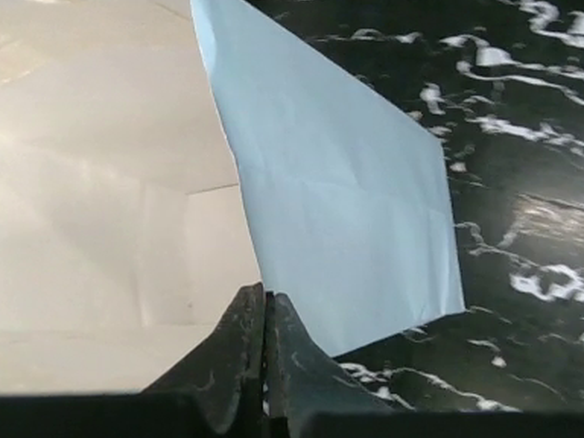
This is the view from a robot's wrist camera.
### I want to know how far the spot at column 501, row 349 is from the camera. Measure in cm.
40.5 cm

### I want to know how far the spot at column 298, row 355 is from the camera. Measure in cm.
10.0 cm

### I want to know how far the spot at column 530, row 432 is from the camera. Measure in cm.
3.3 cm

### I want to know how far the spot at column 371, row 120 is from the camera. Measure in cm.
23.3 cm

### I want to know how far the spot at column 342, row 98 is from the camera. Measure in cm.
20.8 cm

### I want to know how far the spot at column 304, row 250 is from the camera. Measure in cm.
17.3 cm

